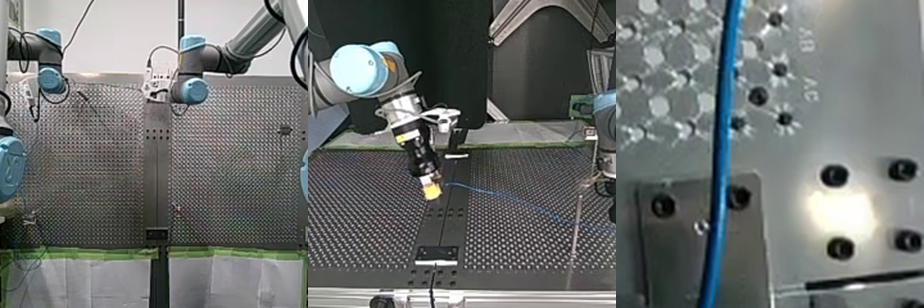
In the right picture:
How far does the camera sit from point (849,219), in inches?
Roughly 12.8 in.
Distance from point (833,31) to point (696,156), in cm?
Roughly 7.7 cm.
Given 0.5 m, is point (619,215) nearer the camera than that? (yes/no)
Yes.
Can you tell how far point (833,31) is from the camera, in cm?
Roughly 32.6 cm.
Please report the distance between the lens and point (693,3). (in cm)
Roughly 31.7 cm.
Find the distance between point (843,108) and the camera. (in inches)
Roughly 12.8 in.
